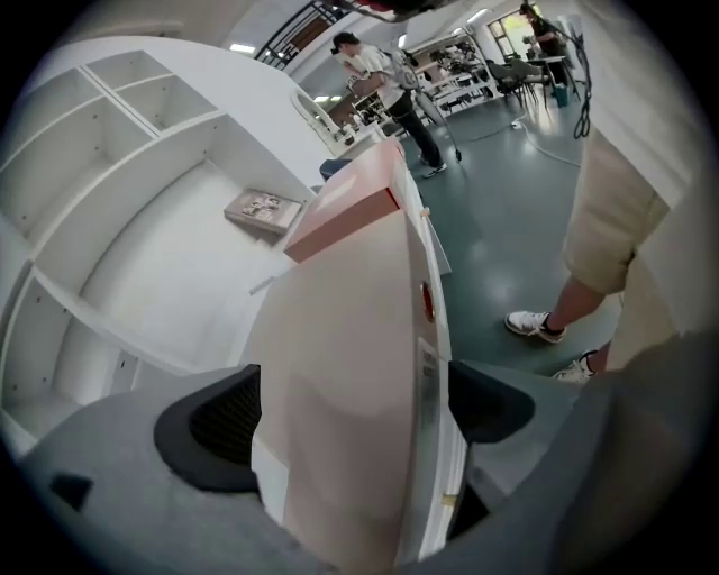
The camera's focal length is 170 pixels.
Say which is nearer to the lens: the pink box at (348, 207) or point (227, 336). The pink box at (348, 207).
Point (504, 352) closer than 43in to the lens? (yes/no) yes
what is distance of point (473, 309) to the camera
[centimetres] 80.8cm.
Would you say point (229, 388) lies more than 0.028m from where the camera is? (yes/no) yes
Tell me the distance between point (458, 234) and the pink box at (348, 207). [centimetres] They're about 115.5cm apart.
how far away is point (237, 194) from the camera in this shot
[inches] The depth is 23.6in.
